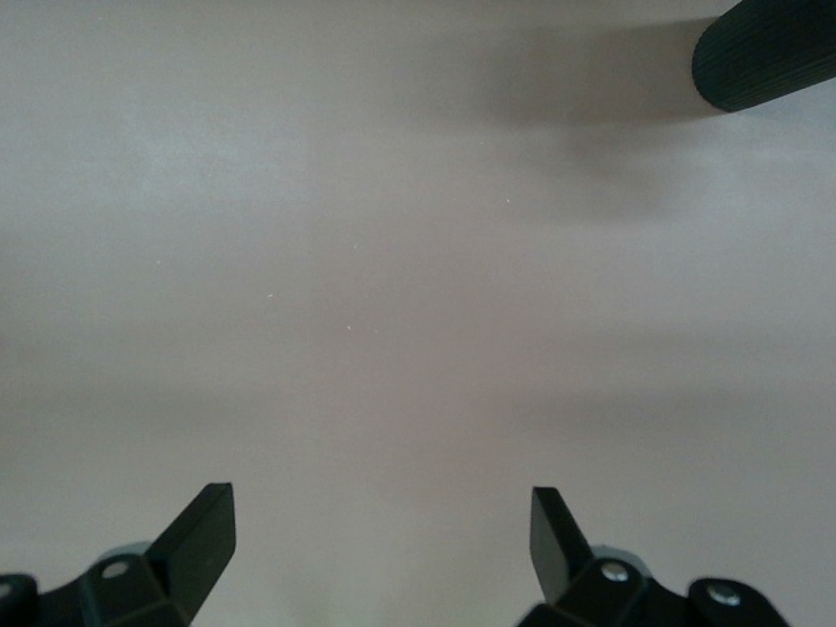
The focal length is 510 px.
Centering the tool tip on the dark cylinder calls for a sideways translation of 28.3 cm to the right.
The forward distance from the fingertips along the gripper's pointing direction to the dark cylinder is 25.0 cm.
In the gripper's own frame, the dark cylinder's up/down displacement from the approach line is 23.8 cm up.
